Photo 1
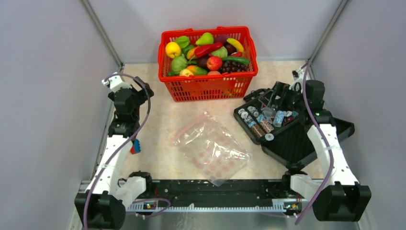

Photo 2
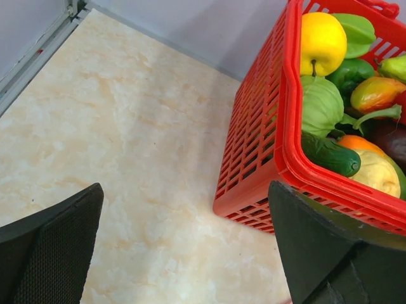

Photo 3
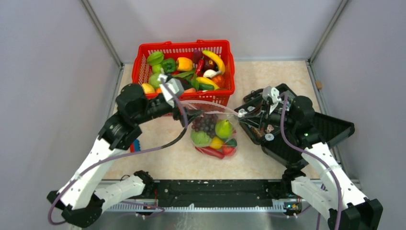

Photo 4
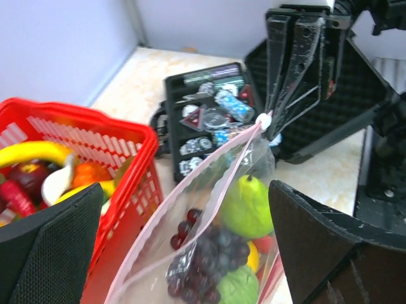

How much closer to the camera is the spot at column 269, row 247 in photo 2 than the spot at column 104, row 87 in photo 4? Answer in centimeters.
39.8 centimetres
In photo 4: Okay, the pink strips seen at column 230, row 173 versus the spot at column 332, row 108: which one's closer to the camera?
the pink strips seen at column 230, row 173
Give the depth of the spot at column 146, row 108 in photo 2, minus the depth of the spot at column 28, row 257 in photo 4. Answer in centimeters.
39.1 centimetres
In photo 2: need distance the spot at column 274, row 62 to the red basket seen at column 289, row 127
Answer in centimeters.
14.1 centimetres
